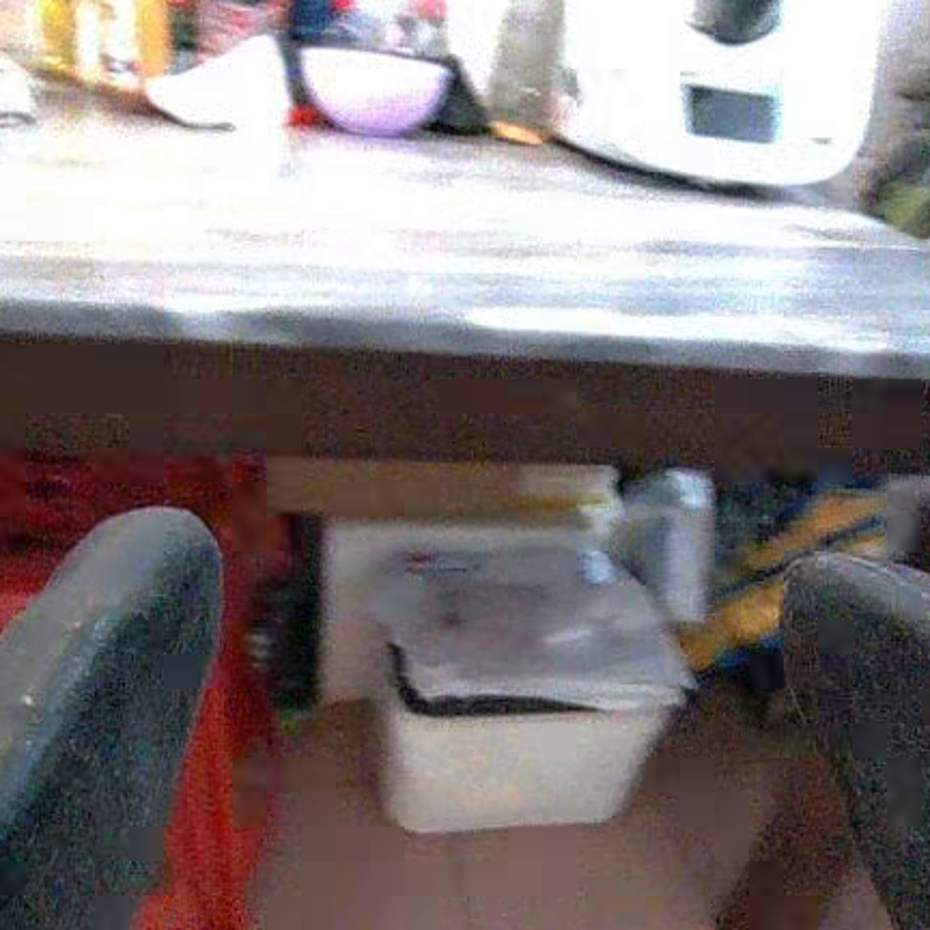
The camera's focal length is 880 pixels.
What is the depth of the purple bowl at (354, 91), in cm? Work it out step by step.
Physical size ≈ 13.3 cm
Edge pixels: (306, 85), (443, 103)
Size in the image = √((443 − 306)² + (103 − 85)²) = 138 px
Depth = focal length × physical size / size in the image = 880 × 13.3 / 138 = 84.8 cm
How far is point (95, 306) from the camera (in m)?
0.387
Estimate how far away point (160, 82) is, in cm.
77.8
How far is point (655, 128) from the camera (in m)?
0.791
